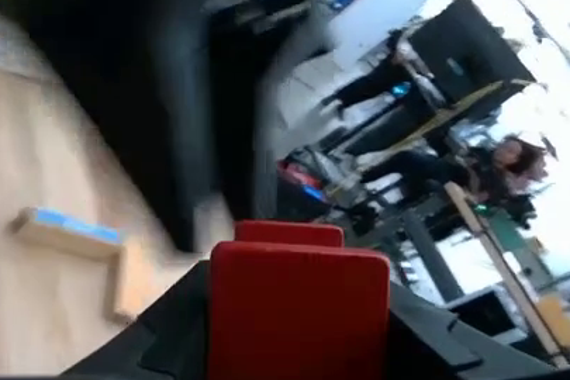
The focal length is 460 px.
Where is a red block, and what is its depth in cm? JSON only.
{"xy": [296, 328], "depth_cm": 8.0}
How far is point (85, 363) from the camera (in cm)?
6.3
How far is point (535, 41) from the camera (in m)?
3.709
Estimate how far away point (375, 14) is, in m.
3.959
